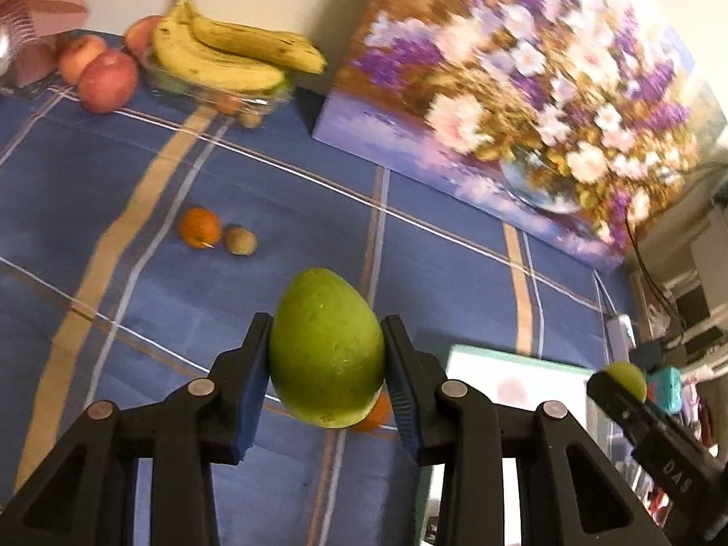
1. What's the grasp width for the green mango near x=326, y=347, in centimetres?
It measures about 3.3 centimetres.
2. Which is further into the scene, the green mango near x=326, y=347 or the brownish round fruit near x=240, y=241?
The brownish round fruit lies farther out.
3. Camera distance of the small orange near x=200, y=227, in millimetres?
The depth is 273 millimetres.
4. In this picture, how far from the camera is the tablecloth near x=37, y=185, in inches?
Looks like 10.3 inches.
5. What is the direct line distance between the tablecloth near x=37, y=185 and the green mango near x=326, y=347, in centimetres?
~34.9 centimetres
